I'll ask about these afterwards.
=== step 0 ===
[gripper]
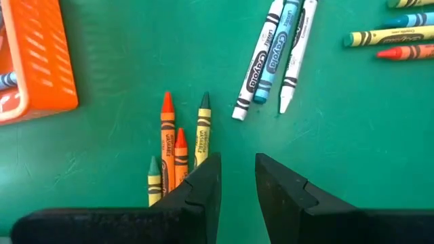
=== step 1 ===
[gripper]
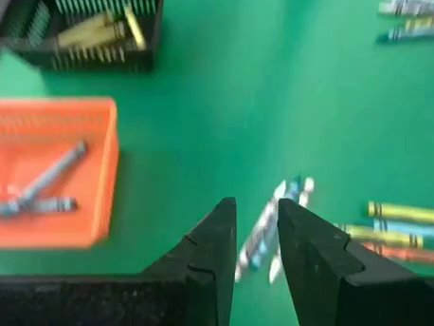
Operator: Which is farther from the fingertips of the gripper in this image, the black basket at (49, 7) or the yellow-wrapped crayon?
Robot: black basket
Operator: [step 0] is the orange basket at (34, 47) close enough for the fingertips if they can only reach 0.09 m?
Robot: No
